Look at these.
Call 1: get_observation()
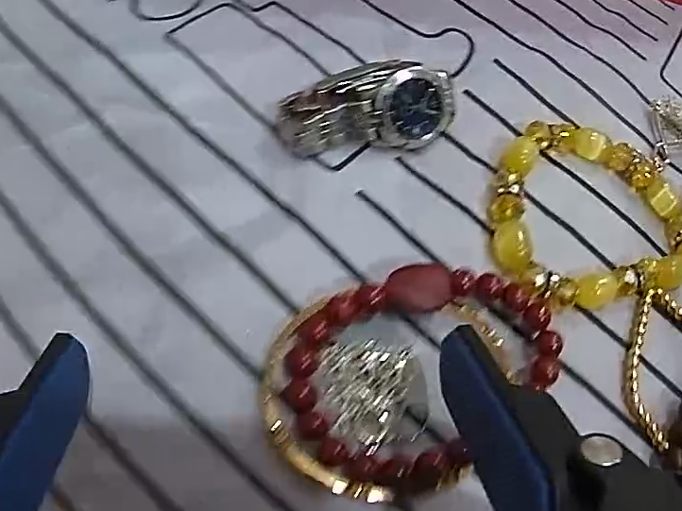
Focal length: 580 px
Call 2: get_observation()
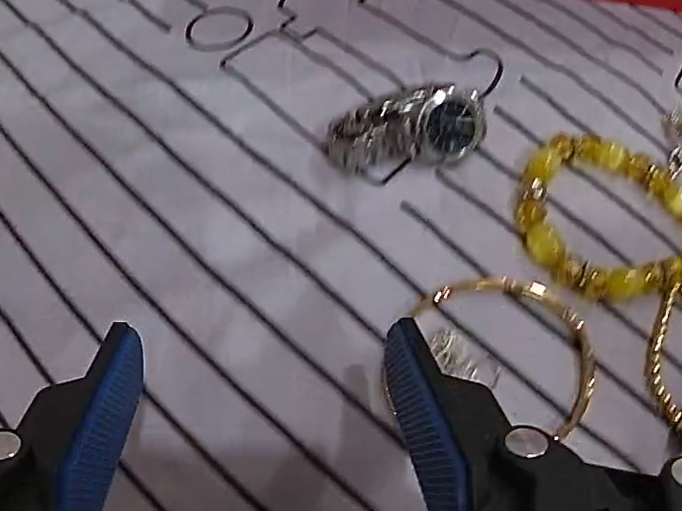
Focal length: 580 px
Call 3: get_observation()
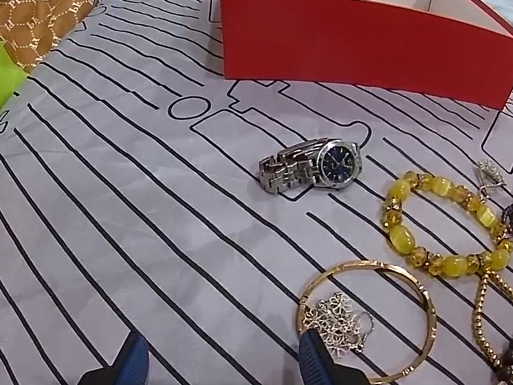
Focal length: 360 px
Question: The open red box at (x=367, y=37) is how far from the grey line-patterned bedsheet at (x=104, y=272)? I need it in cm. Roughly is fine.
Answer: About 21 centimetres.

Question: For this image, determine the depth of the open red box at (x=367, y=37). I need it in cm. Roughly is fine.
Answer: About 19 centimetres.

